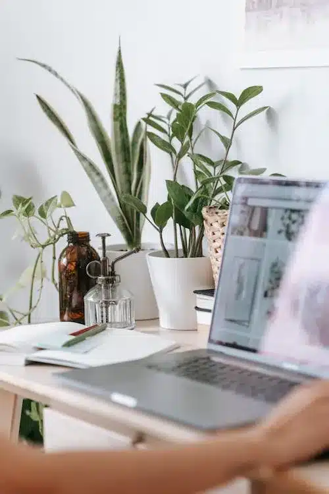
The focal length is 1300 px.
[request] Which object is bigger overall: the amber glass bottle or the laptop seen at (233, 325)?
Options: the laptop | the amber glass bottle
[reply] the laptop
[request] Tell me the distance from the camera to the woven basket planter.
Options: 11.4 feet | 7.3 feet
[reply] 7.3 feet
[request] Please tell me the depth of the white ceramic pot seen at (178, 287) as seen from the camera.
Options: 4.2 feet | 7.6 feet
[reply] 7.6 feet
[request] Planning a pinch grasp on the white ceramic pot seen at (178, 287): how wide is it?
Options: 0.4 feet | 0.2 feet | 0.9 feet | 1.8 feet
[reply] 0.4 feet
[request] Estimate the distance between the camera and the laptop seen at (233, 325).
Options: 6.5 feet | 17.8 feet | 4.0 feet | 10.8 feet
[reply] 6.5 feet
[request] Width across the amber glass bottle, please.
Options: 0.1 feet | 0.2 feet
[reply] 0.2 feet
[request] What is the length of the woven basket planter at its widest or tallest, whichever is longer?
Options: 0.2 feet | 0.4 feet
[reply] 0.4 feet
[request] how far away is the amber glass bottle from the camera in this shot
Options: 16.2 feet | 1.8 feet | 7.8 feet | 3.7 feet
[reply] 7.8 feet
